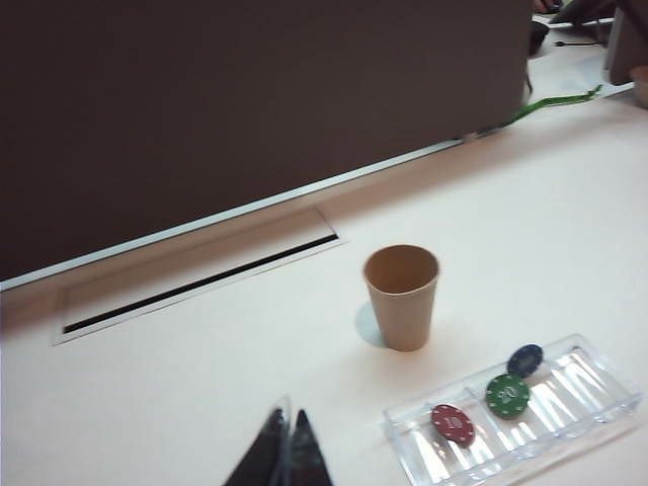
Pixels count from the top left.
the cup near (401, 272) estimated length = 0.11 m.
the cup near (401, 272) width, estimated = 0.06 m.
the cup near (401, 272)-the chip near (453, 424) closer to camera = The chip.
